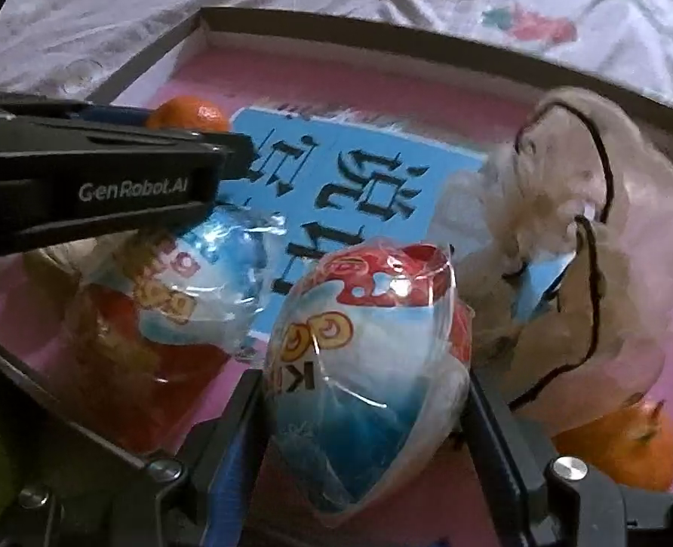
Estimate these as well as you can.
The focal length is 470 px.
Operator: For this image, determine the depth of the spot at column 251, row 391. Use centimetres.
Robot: about 10.4 cm
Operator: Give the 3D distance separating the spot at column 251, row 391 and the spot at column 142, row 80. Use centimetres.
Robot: about 20.2 cm
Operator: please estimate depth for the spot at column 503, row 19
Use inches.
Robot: about 10.8 in
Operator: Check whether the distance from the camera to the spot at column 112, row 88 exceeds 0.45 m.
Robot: no
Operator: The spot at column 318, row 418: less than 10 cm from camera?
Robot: yes
